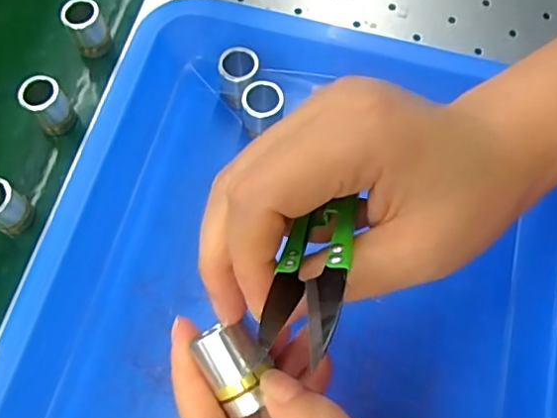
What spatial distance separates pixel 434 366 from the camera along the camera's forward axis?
27.1 centimetres

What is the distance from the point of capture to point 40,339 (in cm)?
26.6

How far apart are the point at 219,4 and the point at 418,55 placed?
0.390ft

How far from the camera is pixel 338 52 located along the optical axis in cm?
31.4

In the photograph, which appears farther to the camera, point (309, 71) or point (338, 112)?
point (309, 71)

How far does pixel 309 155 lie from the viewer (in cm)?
15.1

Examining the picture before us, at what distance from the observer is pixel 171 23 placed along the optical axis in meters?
0.317

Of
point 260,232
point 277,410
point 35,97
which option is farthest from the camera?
point 35,97

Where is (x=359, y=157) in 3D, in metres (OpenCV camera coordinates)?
(0.022, -0.014, 0.153)

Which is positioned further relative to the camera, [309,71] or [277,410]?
[309,71]

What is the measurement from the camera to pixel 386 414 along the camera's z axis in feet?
0.854

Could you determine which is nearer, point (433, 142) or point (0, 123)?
point (433, 142)

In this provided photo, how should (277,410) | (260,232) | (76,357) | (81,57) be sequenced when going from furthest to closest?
(81,57)
(76,357)
(277,410)
(260,232)

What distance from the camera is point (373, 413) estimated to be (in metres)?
0.260

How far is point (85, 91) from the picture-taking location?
13.47 inches

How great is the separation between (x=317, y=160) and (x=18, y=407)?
201 millimetres

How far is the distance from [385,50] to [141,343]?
0.207m

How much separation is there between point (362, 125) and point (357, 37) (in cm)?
17.9

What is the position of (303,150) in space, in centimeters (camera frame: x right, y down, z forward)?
(0.7, -1.6, 15.2)

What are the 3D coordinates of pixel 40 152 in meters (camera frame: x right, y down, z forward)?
(-0.144, -0.034, 0.328)

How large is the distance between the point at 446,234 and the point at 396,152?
0.031m

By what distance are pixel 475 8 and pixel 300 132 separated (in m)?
0.264

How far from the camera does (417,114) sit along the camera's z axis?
0.162 m
